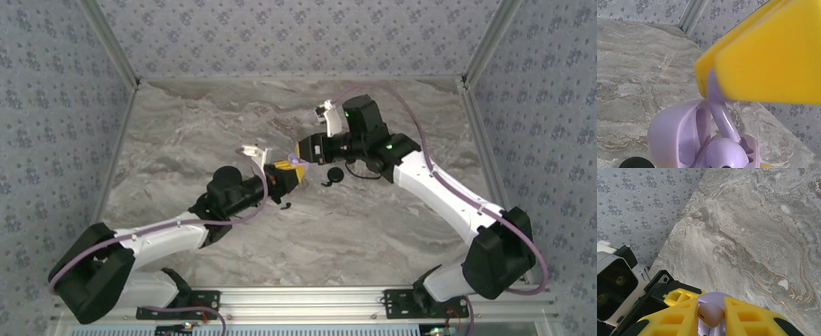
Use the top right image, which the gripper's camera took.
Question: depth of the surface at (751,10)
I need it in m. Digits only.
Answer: 0.734

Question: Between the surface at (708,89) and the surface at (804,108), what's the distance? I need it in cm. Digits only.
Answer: 66.1

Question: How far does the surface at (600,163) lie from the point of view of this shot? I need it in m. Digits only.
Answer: 0.296

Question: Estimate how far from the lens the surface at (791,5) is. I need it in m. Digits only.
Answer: 0.061

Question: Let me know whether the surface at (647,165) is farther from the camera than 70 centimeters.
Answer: Nope

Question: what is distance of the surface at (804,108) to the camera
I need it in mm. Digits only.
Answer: 673

